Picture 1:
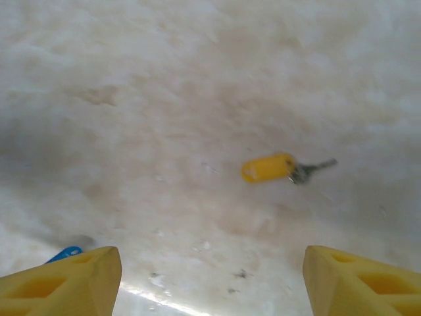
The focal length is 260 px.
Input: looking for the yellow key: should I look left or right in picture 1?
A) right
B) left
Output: A
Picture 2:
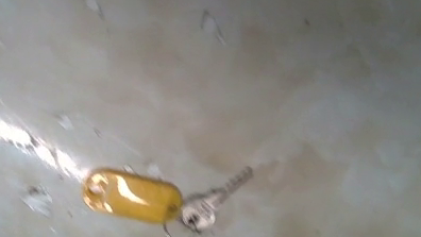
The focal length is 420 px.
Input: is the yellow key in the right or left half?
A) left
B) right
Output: A
